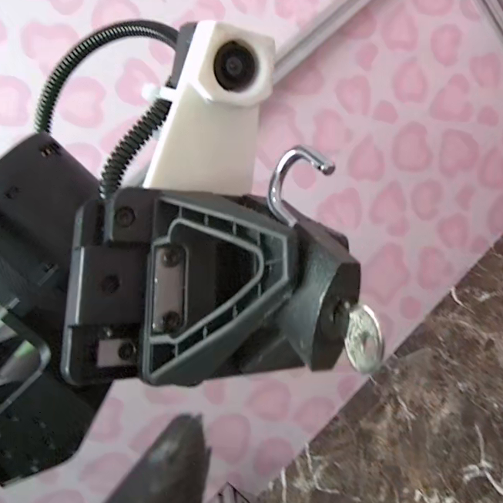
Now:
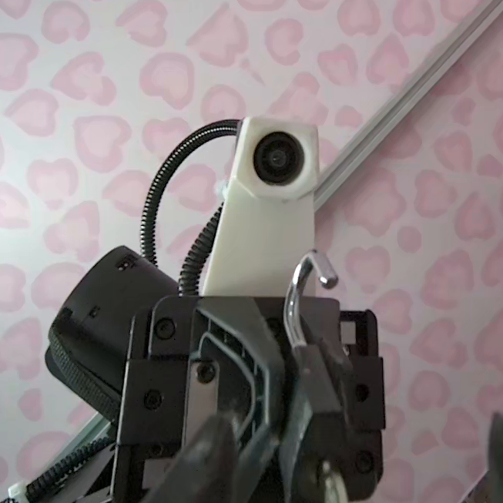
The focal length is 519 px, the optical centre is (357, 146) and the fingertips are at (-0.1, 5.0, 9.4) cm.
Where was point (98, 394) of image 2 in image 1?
[11, 281]
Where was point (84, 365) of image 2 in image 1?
out of view
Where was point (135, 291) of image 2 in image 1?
[57, 183]
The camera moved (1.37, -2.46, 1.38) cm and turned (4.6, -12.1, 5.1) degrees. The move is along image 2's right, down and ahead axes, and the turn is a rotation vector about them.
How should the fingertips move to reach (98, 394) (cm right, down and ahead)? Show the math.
In image 1: (11, 281)
Lens distortion: small, but non-square pixels can throw off triangulation
Estimated depth ≈ 26.8 cm
Right of the camera ≈ -13.4 cm
Down from the camera ≈ 12.0 cm
From the fingertips = (right, down, depth) - fingertips = (-13.4, 12.0, 26.8) - (-0.1, 5.0, 9.4) = (-13.3, 7.0, 17.4) cm
Would the fingertips close on that exact spot? no
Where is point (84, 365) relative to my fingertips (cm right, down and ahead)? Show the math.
In image 1: out of view, so can't triangulate
Estimated depth ≈ 26.0 cm
Right of the camera ≈ -13.7 cm
Down from the camera ≈ 10.3 cm
From the fingertips = (right, down, depth) - fingertips = (-13.7, 10.3, 26.0) - (-0.1, 5.0, 9.4) = (-13.6, 5.3, 16.6) cm
Would the fingertips close on that exact spot? no
